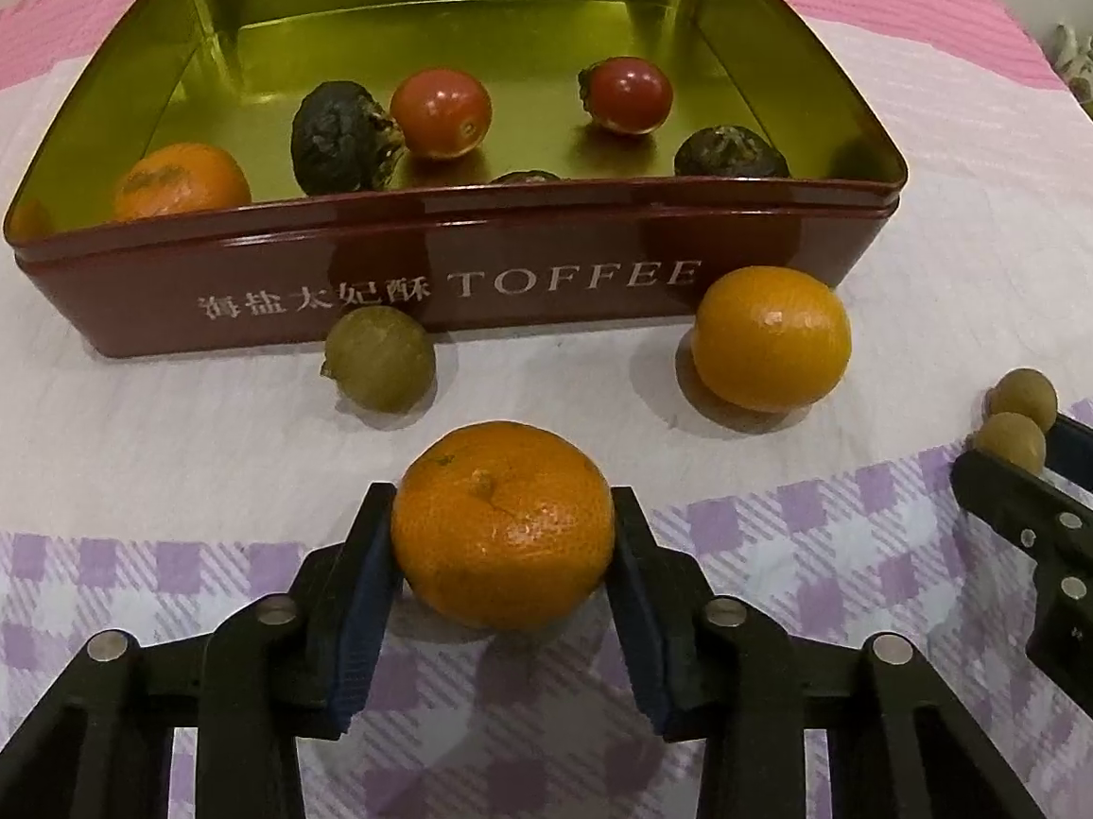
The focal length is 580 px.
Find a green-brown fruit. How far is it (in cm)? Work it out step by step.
Location: (381, 361)
Opposite edges: (338, 319), (422, 402)
Span in the image = sqrt((422 - 338)^2 + (402 - 319)^2) = 118 px
Physical span ≈ 2.6 cm
Depth = focal length * physical span / span in the image = 580 * 2.6 / 118 = 12.8 cm
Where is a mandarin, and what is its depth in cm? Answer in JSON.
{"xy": [504, 524], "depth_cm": 9.2}
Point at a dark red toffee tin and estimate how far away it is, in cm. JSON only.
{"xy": [459, 274], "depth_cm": 12.7}
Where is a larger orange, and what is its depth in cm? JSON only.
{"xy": [769, 338], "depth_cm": 11.8}
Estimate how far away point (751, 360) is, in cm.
11.9
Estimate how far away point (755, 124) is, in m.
0.196
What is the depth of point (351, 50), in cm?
21.3
